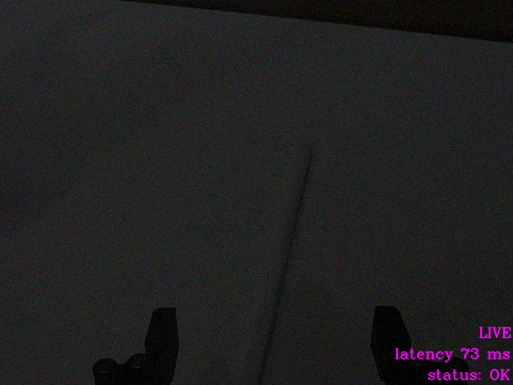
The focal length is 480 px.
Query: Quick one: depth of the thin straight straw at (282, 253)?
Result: Its depth is about 245 millimetres.
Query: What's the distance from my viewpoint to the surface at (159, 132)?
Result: Somewhere near 306 millimetres.
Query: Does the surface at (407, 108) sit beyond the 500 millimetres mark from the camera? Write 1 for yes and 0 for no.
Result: 0
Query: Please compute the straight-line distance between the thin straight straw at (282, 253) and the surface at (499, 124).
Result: About 170 millimetres, straight-line.
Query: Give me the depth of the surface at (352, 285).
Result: The camera is 233 millimetres from the surface at (352, 285).
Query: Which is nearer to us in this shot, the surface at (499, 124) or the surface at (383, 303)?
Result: Should be the surface at (383, 303).
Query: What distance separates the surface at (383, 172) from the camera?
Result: About 281 millimetres.
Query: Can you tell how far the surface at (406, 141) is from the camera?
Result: The depth is 297 millimetres.
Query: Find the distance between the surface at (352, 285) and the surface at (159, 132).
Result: I get 157 millimetres.
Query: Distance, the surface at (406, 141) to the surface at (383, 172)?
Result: Straight line: 32 millimetres.
